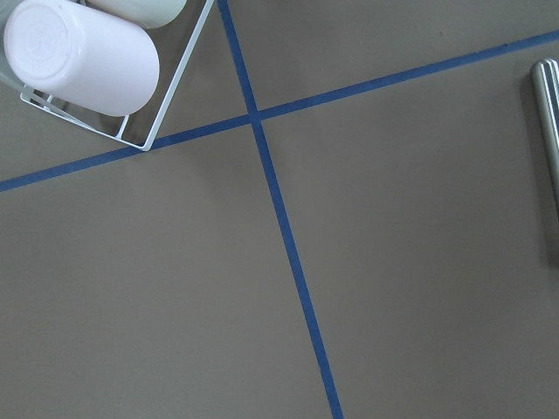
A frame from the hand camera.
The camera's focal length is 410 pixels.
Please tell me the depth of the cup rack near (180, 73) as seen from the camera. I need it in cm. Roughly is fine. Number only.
41
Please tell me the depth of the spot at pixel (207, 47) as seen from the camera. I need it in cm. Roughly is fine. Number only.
41
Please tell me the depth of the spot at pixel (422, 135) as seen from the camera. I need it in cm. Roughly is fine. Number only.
40
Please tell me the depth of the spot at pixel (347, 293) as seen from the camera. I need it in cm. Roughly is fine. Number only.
40
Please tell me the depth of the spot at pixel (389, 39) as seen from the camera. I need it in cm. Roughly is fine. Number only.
41
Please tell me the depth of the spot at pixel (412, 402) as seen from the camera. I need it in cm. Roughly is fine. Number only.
39
